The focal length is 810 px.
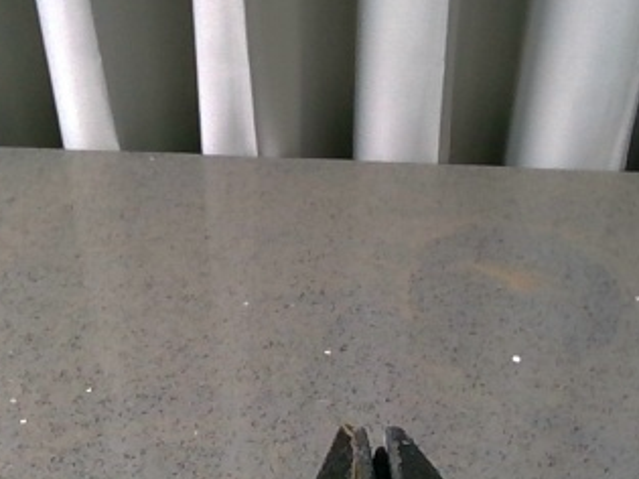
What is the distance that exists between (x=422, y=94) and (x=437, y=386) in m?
0.279

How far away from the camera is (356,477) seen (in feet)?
0.281

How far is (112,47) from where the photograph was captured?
639 mm

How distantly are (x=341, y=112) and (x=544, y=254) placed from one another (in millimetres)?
223

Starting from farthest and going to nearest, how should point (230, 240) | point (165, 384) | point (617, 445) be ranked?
point (230, 240) > point (165, 384) > point (617, 445)

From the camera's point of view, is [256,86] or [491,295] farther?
[256,86]

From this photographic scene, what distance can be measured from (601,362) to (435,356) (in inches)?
3.82

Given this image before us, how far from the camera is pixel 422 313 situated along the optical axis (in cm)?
51.1

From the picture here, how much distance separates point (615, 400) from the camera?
444 mm

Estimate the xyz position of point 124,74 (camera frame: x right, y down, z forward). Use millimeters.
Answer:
(-158, -133, 657)

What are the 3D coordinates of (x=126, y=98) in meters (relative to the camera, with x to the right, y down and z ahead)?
(-0.159, -0.116, 0.669)

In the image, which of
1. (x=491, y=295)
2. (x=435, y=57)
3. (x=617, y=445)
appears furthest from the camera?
(x=435, y=57)

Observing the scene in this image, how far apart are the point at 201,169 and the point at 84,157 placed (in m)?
0.105

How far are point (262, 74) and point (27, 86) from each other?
0.222 meters

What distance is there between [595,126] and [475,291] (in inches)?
8.87

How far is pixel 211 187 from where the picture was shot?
652mm

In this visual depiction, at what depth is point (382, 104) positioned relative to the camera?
2.177ft

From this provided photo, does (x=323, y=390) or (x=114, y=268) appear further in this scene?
(x=114, y=268)

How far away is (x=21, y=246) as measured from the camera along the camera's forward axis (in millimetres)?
568

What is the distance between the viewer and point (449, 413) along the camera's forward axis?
1.418 feet

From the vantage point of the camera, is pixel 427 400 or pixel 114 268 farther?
pixel 114 268

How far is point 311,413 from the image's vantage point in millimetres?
429

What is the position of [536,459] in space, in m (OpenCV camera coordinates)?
(0.109, 0.111, 0.405)
